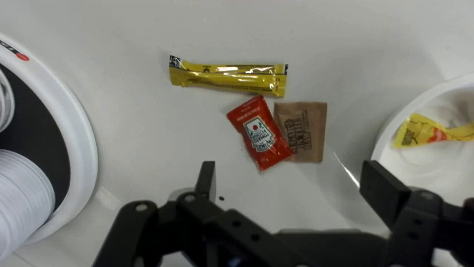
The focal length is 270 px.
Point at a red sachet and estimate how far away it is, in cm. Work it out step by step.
Position in the image: (250, 118)
Opposite edges: (243, 103), (276, 163)
Apparent span = sqrt((276 - 243)^2 + (163 - 103)^2) = 68 px
Physical span: about 6.9 cm
Distance = focal length * physical span / apparent span = 270 * 6.9 / 68 = 27.4 cm
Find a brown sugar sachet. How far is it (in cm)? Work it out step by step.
Position in the image: (300, 116)
Opposite edges: (298, 161), (300, 102)
Apparent span = sqrt((300 - 298)^2 + (161 - 102)^2) = 59 px
Physical span: about 6.1 cm
Distance = focal length * physical span / apparent span = 270 * 6.1 / 59 = 27.9 cm
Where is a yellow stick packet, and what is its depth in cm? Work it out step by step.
Position in the image: (260, 79)
Opposite edges: (169, 71), (285, 80)
Apparent span = sqrt((285 - 169)^2 + (80 - 71)^2) = 116 px
Physical span: about 10.7 cm
Distance = focal length * physical span / apparent span = 270 * 10.7 / 116 = 24.9 cm
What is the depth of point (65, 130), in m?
0.243
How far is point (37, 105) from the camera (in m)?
0.245
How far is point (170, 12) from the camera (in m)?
0.237
